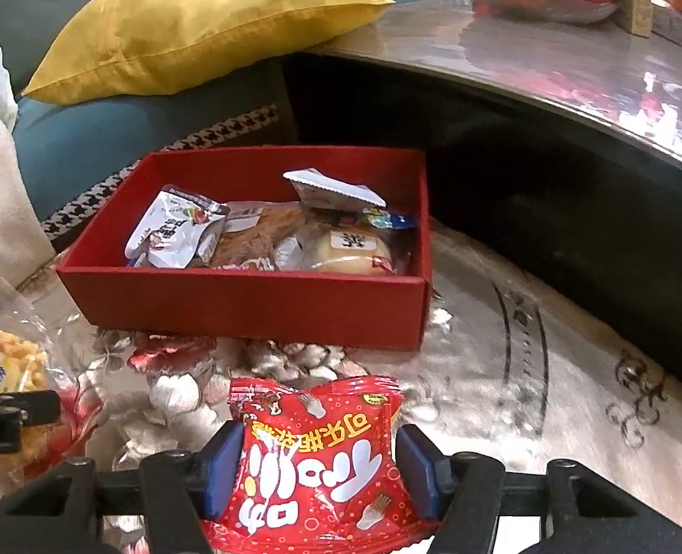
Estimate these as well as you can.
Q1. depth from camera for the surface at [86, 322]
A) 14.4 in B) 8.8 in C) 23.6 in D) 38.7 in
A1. A) 14.4 in

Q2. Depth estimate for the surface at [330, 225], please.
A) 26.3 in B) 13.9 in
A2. B) 13.9 in

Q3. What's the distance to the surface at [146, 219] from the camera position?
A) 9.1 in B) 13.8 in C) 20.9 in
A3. B) 13.8 in

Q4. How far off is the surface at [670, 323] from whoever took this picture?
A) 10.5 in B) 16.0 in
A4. A) 10.5 in

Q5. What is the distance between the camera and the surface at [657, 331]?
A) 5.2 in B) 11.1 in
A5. B) 11.1 in

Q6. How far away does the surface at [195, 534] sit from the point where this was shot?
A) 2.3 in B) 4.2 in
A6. A) 2.3 in

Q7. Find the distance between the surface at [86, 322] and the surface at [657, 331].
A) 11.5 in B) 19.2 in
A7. B) 19.2 in

